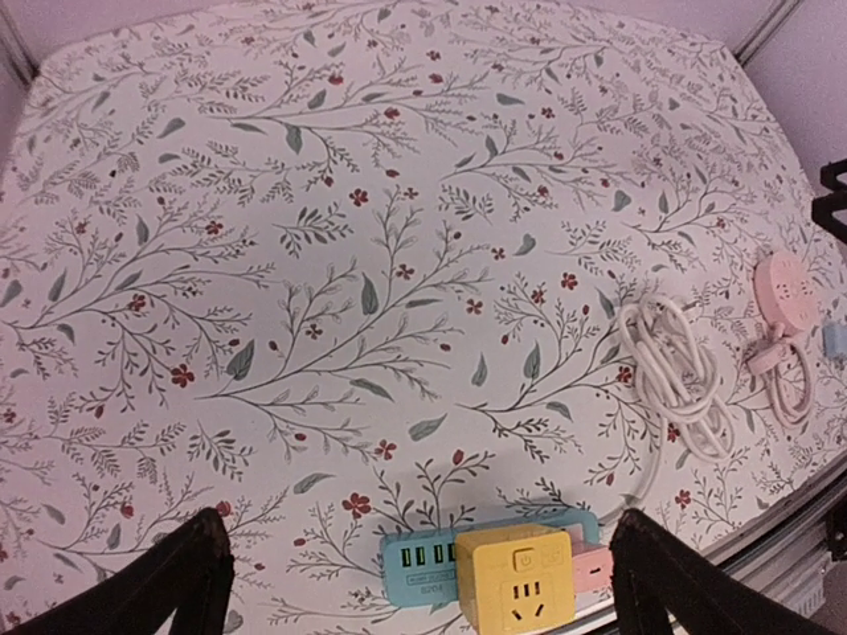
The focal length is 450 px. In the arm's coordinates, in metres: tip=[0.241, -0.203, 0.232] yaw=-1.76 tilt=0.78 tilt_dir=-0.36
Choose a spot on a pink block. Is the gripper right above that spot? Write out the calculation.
Pink block: pixel (592, 569)
Going straight down, the gripper lands at: (368, 485)
Gap right in the image ≈ 0.136 m
Gap up in the image ≈ -0.057 m
Image right, in the arm's axes = (cos(yaw), sin(yaw)) = (cos(-1.76), sin(-1.76)) = (-0.188, -0.982)
Image up, in the arm's axes = (-sin(yaw), cos(yaw)) = (0.982, -0.188)
Move = gap right × image right + gap up × image up = 0.136 × (-0.188, -0.982) + (-0.057) × (0.982, -0.188) = (-0.082, -0.123) m
Goal = tip + move = (0.241, -0.203) + (-0.082, -0.123) = (0.159, -0.326) m
Distance to move = √((-0.082)² + (-0.123)²) = 0.148 m
Lined up (within 0.02 m)? 0.148 ≥ 0.02, so no
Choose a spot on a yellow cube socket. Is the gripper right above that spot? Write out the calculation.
Yellow cube socket: pixel (516, 593)
Going straight down, the gripper lands at: (368, 485)
Gap right in the image ≈ 0.078 m
Gap up in the image ≈ -0.060 m
Image right, in the arm's axes = (cos(yaw), sin(yaw)) = (cos(-1.76), sin(-1.76)) = (-0.188, -0.982)
Image up, in the arm's axes = (-sin(yaw), cos(yaw)) = (0.982, -0.188)
Move = gap right × image right + gap up × image up = 0.078 × (-0.188, -0.982) + (-0.060) × (0.982, -0.188) = (-0.074, -0.065) m
Goal = tip + move = (0.241, -0.203) + (-0.074, -0.065) = (0.167, -0.268) m
Distance to move = √((-0.074)² + (-0.065)²) = 0.098 m
Lined up (within 0.02 m)? 0.098 ≥ 0.02, so no
